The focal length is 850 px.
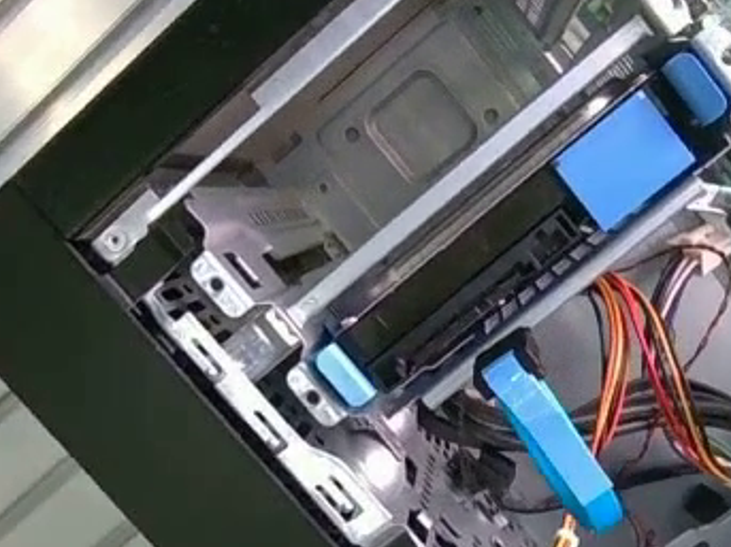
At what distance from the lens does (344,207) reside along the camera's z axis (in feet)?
1.204

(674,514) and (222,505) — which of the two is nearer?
(222,505)

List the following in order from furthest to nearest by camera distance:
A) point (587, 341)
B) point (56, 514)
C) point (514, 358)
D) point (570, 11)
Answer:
point (56, 514) → point (587, 341) → point (570, 11) → point (514, 358)

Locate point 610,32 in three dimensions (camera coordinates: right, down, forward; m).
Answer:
(0.058, -0.057, 0.202)

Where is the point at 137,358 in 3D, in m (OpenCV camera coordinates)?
(-0.053, 0.020, 0.200)

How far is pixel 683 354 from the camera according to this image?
1.147 feet

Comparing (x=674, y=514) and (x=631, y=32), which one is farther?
(x=674, y=514)

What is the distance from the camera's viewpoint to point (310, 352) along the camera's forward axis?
21.3 centimetres

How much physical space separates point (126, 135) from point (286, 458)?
0.273ft

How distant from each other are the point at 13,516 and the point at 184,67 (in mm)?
298

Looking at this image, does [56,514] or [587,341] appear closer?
[587,341]

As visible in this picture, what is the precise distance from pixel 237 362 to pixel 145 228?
38 millimetres

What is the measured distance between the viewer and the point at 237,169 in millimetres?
321

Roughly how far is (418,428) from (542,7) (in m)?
0.158

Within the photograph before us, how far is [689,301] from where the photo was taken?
347 mm

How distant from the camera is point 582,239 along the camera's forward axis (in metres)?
0.205

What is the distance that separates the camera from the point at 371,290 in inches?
8.57

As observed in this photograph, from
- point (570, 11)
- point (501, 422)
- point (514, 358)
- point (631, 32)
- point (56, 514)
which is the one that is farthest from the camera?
point (56, 514)

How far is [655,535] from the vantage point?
0.364 meters

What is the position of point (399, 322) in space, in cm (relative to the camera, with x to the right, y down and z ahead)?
(0.9, 1.3, 21.2)

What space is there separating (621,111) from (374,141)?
0.178 metres

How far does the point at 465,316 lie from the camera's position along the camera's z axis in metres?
0.210

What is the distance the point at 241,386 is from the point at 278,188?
14.2 centimetres
